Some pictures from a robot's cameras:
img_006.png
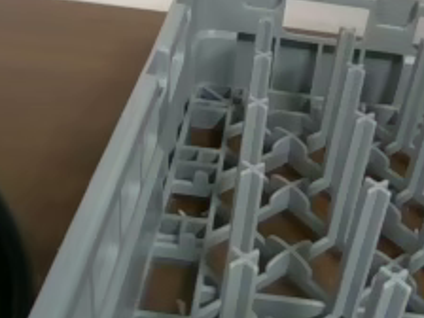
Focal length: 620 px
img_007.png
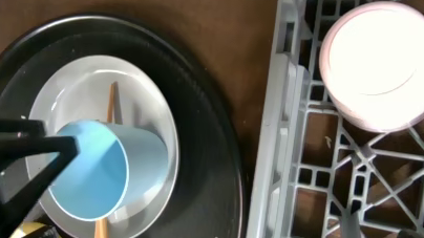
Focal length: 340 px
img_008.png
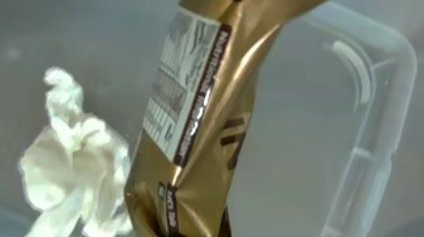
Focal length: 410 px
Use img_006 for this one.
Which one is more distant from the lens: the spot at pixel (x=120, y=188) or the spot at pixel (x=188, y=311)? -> the spot at pixel (x=188, y=311)
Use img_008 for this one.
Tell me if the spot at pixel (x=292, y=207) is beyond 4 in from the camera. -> yep
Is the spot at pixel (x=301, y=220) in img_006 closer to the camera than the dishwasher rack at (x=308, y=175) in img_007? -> nope
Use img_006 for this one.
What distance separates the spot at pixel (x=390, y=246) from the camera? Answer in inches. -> 14 in
